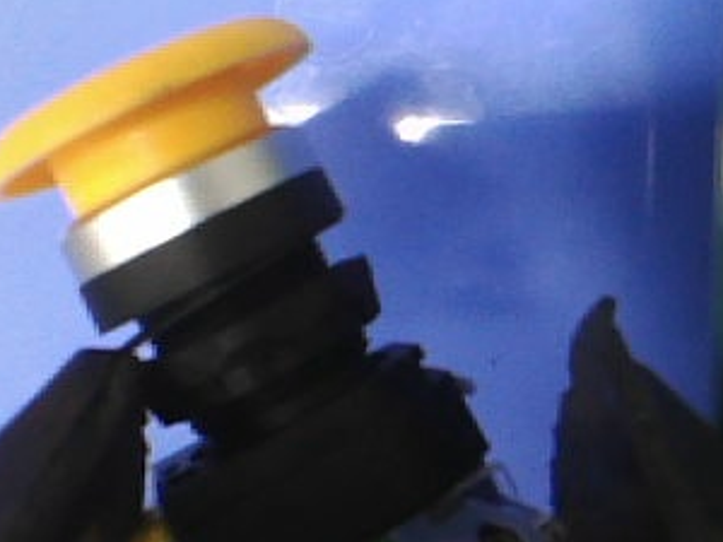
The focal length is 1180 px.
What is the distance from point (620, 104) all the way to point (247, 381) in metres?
0.081

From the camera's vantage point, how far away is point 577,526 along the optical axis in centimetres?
11.6

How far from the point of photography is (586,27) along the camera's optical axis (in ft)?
0.555

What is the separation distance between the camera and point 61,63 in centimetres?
18.1

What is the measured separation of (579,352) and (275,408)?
0.031 metres

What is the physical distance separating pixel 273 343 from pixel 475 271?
66 mm

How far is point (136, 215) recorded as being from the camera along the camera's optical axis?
0.114 meters

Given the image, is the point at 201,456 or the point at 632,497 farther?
the point at 201,456

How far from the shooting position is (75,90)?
0.113 meters

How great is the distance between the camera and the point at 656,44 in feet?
0.551

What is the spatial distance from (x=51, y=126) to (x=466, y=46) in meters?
0.077

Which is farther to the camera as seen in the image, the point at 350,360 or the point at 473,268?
the point at 473,268

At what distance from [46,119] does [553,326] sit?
8.7cm

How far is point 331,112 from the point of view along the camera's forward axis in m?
0.176

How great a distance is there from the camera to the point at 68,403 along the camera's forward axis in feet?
0.343

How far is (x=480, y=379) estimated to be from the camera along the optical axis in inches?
6.95

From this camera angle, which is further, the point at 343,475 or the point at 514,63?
the point at 514,63

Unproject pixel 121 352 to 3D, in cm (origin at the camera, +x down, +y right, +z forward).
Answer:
(0.8, -2.3, 11.6)

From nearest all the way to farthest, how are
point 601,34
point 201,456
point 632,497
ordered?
point 632,497, point 201,456, point 601,34

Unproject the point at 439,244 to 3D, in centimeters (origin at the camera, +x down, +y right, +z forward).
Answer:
(-0.4, 1.2, 17.6)

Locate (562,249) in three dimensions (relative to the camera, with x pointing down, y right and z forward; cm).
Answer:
(-0.3, 2.9, 17.3)

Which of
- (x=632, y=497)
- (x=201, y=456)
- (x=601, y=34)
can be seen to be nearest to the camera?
(x=632, y=497)

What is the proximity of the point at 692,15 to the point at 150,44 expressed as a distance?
8.1 centimetres
